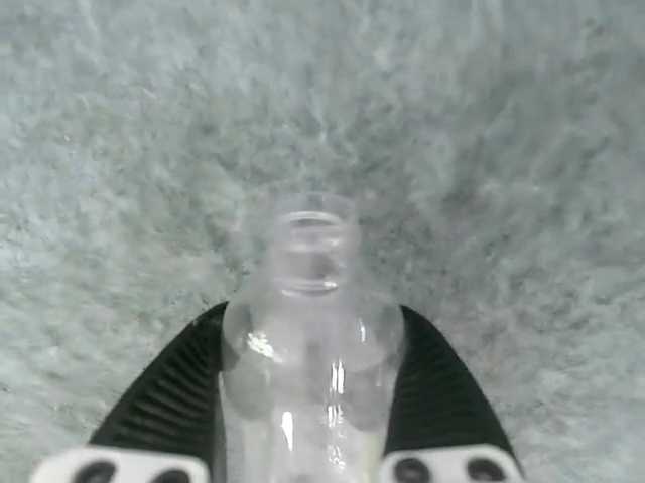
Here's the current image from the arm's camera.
[request] Given the spot at column 495, row 127 and the spot at column 566, row 323, return the one farther from the camera.
[reply] spot at column 566, row 323
[request] Given the spot at column 595, row 24 and the spot at column 268, row 301, return the one farther from the camera.
[reply] spot at column 268, row 301
[request] Given the spot at column 95, row 369 and the spot at column 549, row 59, return the one farther from the camera.
[reply] spot at column 95, row 369
[request] What's the 3D distance the spot at column 549, row 59 to the spot at column 95, row 369, in centimetres?
[reply] 15.7
